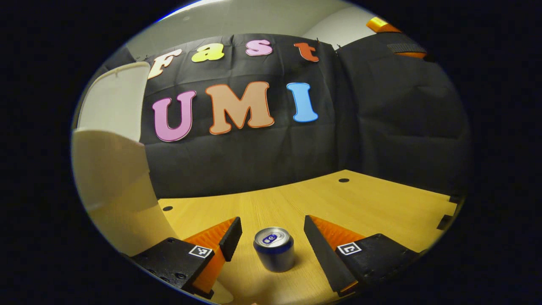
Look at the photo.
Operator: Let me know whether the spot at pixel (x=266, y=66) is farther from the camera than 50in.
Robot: Nope
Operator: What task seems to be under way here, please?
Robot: The gripper seems to be approaching a small object on the table, perhaps to pick it up.
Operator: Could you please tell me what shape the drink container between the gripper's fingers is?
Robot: It is a short cylinder with a round top.
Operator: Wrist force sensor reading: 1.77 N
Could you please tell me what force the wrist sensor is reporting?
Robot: The wrist force sensor is reporting 1.77 N.
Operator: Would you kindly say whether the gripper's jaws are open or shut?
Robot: They are open.
